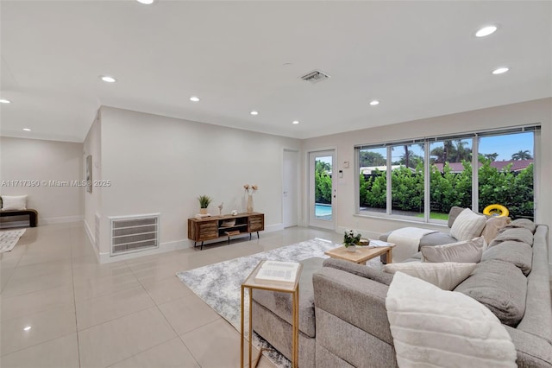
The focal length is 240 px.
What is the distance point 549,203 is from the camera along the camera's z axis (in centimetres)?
345

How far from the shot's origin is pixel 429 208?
471 cm

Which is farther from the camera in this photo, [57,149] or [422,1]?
[57,149]

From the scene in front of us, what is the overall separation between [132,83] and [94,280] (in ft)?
8.63

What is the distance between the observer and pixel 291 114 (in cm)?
483

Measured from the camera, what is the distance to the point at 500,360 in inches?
32.5

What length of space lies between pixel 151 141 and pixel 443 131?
5.20m

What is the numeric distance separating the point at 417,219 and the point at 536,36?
3.36 meters

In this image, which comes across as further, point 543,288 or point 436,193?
point 436,193

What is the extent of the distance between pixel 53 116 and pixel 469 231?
7407 millimetres

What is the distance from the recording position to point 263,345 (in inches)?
77.2

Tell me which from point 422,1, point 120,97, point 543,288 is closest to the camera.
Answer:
point 543,288

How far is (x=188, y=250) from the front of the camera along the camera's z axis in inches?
179

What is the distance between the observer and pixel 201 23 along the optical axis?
2016mm

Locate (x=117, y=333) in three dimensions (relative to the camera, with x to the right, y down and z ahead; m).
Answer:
(-1.38, 1.29, 2.13)

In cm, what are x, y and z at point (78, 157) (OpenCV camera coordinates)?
(-613, -82, 761)

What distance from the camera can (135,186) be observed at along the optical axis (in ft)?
13.6

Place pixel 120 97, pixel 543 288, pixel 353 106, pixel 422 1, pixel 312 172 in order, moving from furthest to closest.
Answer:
pixel 312 172 > pixel 353 106 > pixel 120 97 > pixel 422 1 > pixel 543 288

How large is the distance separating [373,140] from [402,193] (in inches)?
50.5

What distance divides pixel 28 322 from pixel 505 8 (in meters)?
4.84

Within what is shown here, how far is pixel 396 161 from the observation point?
17.1 ft

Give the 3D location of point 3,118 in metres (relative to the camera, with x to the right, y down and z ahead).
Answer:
(-5.72, -1.36, 5.13)
